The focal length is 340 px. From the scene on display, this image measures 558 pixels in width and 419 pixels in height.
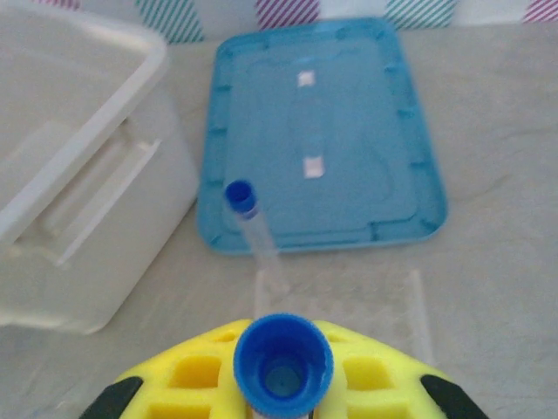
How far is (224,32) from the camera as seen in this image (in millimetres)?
509

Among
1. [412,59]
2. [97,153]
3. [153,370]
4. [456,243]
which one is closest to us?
[153,370]

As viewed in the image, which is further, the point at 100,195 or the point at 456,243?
the point at 456,243

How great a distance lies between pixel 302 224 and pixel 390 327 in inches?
4.79

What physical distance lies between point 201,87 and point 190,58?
0.072 metres

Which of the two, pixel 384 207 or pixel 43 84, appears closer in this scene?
pixel 384 207

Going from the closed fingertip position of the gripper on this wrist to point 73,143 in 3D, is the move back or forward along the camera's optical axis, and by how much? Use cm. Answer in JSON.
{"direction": "forward", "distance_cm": 11.0}

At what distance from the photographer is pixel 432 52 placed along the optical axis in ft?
1.445

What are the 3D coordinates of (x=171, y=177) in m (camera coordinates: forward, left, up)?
(0.312, 0.094, 0.030)

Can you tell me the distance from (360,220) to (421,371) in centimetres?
27.7

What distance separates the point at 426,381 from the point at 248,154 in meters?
0.349

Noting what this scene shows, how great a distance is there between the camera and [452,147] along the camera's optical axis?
1.201 ft

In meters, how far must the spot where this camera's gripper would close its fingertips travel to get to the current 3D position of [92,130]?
0.181

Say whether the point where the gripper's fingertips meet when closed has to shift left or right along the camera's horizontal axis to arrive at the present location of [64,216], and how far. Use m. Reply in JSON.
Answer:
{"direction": "left", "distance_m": 0.130}

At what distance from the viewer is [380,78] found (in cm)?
42.2

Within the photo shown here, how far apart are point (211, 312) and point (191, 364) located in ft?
0.846

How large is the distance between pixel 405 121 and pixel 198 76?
0.288 meters

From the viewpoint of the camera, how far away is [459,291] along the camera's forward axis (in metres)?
0.295

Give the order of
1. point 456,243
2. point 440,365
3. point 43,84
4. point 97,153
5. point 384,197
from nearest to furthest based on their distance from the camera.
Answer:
1. point 97,153
2. point 440,365
3. point 456,243
4. point 384,197
5. point 43,84

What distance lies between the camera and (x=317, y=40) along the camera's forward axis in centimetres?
47.3

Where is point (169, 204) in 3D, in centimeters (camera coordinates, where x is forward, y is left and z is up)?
(32.7, 10.1, 0.6)

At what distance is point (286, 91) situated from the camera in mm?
434

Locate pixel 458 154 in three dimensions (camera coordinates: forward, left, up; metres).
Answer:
(0.361, -0.194, 0.059)

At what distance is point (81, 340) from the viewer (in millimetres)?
321

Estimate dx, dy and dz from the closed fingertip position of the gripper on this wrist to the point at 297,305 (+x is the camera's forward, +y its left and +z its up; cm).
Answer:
(21.5, -1.9, -5.0)

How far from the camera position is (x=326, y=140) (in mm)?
387
